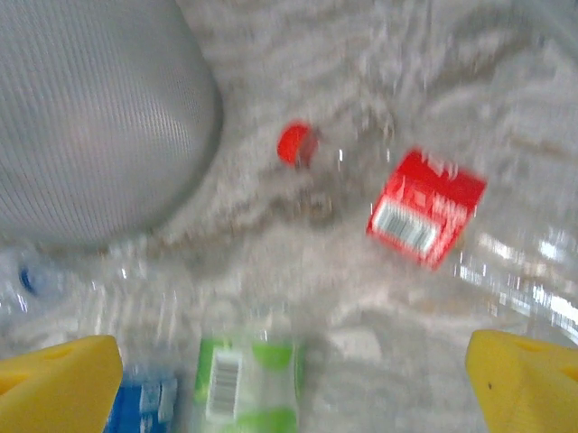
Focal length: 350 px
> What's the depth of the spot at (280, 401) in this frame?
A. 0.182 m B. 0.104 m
A.
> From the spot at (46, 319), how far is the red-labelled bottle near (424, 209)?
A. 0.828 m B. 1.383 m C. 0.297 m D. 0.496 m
C.
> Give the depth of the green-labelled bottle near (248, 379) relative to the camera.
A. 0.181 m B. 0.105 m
A.
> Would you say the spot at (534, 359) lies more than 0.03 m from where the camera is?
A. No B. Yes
B.
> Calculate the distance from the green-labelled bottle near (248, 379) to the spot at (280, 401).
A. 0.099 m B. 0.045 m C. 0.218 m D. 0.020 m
D.
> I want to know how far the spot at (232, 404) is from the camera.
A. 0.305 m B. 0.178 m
B.
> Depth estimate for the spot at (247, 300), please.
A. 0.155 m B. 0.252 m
B.
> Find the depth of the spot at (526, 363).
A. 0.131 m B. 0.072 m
B.
